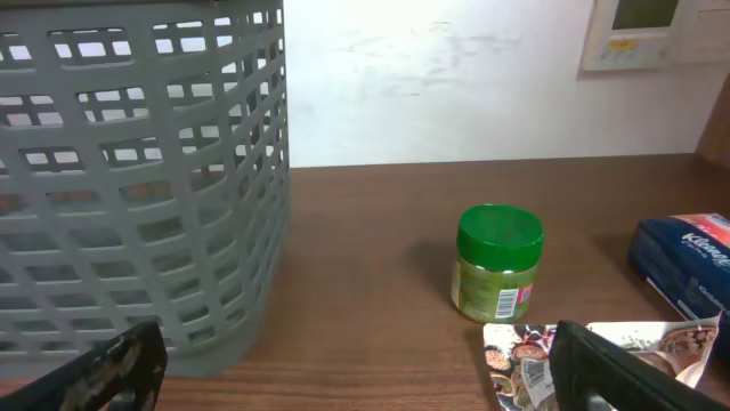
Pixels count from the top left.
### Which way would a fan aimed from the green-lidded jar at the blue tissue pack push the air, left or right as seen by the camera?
Right.

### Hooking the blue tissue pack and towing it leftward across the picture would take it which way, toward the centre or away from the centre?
Toward the centre.

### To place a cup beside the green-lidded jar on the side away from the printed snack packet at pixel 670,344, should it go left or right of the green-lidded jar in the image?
Left.

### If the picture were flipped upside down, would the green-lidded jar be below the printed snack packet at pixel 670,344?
Yes.

